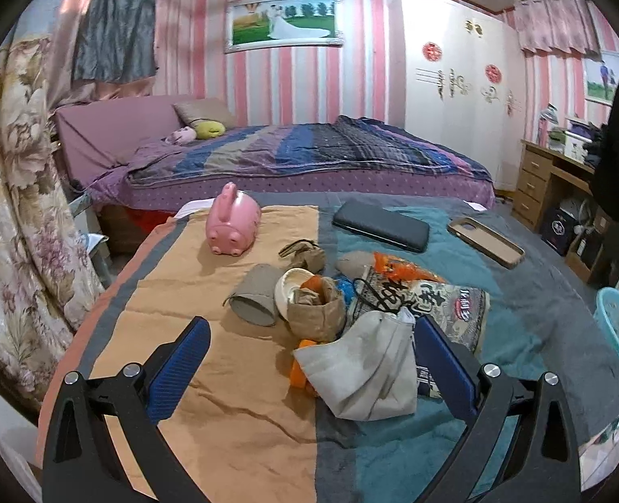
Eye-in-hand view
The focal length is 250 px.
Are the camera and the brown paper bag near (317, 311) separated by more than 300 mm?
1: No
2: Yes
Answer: 1: No
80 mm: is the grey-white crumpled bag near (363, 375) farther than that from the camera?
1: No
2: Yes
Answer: 2: Yes
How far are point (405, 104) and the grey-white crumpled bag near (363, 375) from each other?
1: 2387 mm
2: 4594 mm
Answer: 1: 2387 mm
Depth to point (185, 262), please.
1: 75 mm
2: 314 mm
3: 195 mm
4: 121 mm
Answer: 2: 314 mm
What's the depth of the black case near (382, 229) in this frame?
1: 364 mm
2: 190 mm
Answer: 1: 364 mm
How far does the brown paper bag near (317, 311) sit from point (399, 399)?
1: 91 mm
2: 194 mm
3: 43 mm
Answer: 1: 91 mm
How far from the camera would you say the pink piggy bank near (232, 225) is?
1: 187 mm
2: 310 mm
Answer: 2: 310 mm
